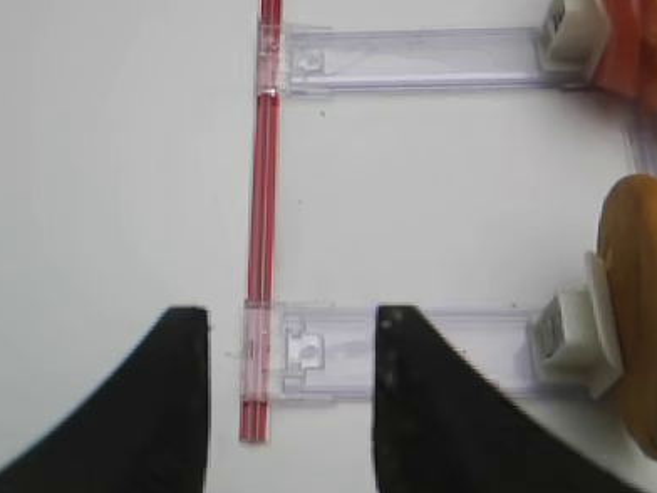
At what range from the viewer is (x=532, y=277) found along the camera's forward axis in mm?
345

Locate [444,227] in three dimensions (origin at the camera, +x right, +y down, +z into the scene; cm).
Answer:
(5.0, -0.8, 35.4)

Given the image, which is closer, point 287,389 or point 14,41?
point 287,389

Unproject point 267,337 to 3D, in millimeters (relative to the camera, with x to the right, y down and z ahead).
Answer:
(-25, 37, 335)

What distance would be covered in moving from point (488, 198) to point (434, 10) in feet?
0.34

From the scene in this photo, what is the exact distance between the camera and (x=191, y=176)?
0.37 metres

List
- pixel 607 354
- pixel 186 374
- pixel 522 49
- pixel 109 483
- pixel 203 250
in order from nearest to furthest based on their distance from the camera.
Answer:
1. pixel 109 483
2. pixel 186 374
3. pixel 607 354
4. pixel 203 250
5. pixel 522 49

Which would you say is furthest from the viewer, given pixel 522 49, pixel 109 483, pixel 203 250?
pixel 522 49

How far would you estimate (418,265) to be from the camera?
34.8cm

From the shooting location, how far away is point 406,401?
0.319 feet

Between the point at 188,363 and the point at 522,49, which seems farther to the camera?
the point at 522,49

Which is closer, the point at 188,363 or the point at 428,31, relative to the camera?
the point at 188,363

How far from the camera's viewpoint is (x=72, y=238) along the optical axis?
0.35 meters

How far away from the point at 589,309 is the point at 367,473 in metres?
0.10

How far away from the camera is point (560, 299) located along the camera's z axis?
0.967 ft

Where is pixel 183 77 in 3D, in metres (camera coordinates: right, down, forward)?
(-0.070, -0.081, 0.387)

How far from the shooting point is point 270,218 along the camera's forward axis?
1.171ft

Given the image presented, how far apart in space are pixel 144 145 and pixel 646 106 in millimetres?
221

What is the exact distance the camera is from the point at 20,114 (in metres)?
0.38

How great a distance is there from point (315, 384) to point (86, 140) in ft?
0.51

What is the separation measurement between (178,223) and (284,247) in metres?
0.05

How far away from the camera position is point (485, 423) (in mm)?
86

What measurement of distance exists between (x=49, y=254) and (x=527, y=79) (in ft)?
0.75
